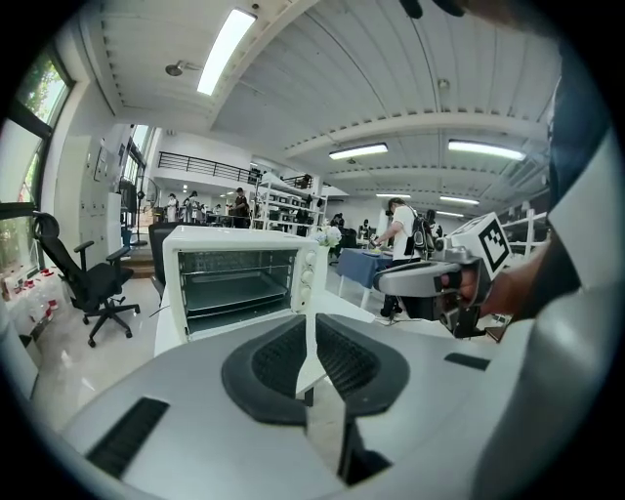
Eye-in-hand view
Input: which is deeper the surface at (444, 250) or the surface at (298, 208)
Output: The surface at (298, 208).
Input: Along the viewing direction, how far away is the surface at (420, 181)?
Output: 11.7 ft.
Input: The surface at (263, 146) from the surface at (369, 281), distance?
Output: 12.0 ft.
Input: distance camera the surface at (263, 146)
Output: 10.1 ft.
Input: Looking at this photo, is the surface at (411, 145) or the surface at (369, 281) farther from where the picture was taken?
Output: The surface at (411, 145).
Input: Estimate the distance from the camera to the surface at (336, 117).
Output: 6.4 ft.
